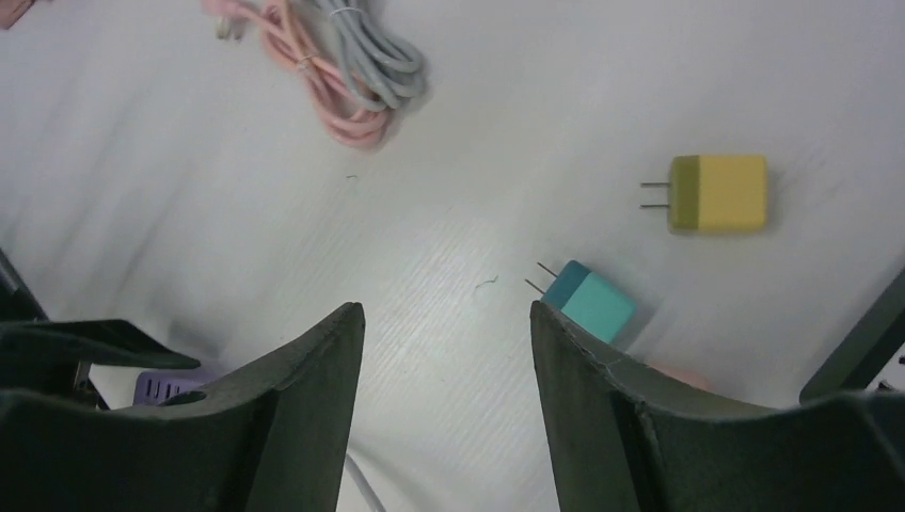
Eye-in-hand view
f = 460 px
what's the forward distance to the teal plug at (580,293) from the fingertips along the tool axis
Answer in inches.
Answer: roughly 2.6 inches
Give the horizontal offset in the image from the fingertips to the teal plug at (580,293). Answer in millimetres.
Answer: 74 millimetres to the right
